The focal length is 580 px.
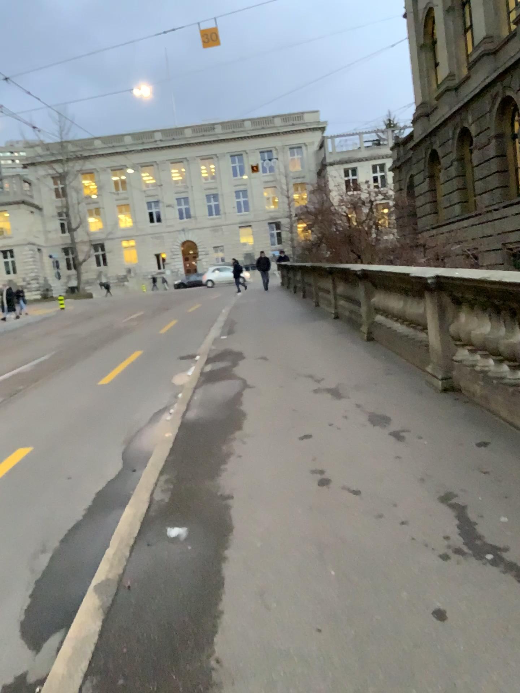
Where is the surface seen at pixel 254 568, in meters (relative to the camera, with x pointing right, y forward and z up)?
(-0.02, 2.74, -1.09)

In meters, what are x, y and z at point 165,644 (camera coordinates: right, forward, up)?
(-0.37, 2.31, -1.22)

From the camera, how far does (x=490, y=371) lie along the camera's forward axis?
444cm

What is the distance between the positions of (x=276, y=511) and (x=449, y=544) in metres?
0.99

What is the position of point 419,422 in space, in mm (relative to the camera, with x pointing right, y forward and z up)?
(1223, 4402, -634)

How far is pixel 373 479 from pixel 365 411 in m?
1.39

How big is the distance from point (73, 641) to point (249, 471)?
174 cm

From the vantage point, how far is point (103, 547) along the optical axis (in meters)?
3.34

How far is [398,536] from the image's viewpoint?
2.82m

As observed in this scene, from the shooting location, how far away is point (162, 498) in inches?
147

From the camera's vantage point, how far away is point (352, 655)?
2.09 meters

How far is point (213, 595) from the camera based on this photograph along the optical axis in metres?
2.57

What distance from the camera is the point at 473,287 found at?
183 inches

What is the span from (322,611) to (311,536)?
62 cm

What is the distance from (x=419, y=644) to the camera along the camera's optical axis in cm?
209

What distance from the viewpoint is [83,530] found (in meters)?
3.62
